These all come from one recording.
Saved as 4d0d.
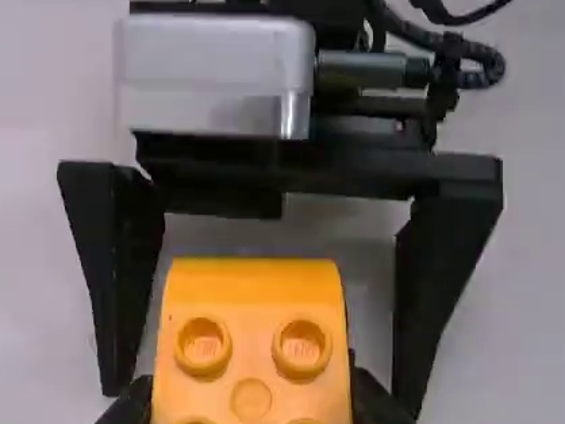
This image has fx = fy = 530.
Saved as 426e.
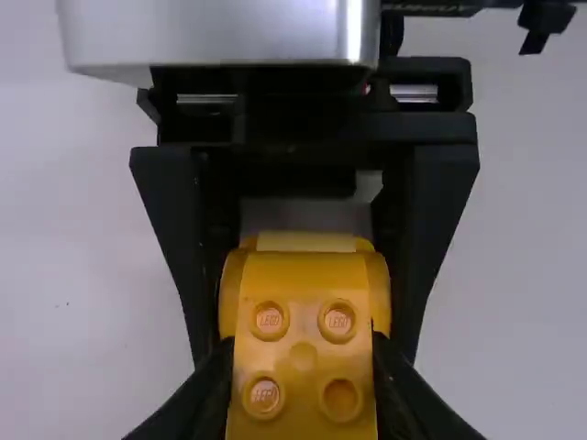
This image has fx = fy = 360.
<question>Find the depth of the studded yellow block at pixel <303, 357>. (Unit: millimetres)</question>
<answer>81 mm</answer>
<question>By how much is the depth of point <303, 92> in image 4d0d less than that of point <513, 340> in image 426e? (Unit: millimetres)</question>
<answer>32 mm</answer>
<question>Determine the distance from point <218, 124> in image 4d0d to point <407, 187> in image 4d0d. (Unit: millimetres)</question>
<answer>79 mm</answer>
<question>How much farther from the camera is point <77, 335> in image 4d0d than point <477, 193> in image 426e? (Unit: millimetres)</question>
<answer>40 mm</answer>
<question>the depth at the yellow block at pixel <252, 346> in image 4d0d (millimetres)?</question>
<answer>86 mm</answer>
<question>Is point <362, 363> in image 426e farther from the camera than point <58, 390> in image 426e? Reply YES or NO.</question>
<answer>NO</answer>
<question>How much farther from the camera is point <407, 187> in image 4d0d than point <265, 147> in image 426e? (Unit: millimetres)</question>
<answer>67 mm</answer>
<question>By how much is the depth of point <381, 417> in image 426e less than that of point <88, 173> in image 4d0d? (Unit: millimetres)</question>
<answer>84 mm</answer>
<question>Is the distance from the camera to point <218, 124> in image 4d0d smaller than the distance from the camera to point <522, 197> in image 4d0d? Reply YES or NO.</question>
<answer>YES</answer>
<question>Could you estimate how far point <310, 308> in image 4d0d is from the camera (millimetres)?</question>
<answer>90 mm</answer>
